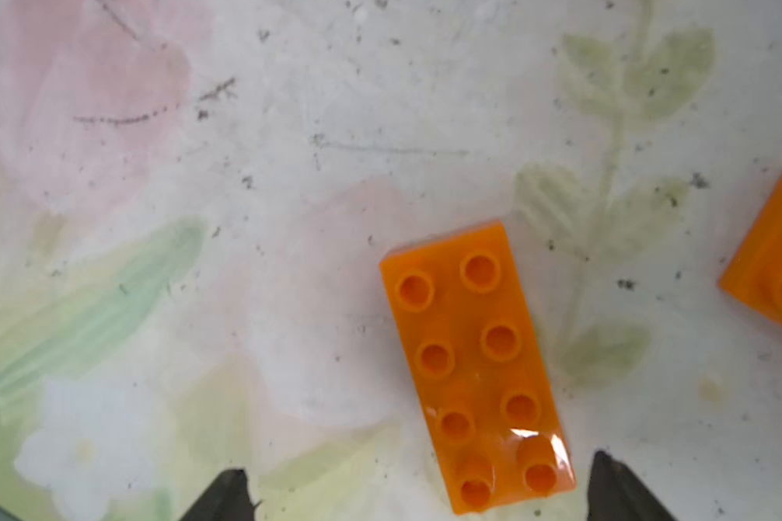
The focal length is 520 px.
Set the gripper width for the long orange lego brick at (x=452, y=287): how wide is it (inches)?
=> 1.2 inches.
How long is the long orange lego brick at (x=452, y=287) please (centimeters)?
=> 6.2 centimeters.
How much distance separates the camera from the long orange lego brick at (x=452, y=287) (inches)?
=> 4.8 inches.
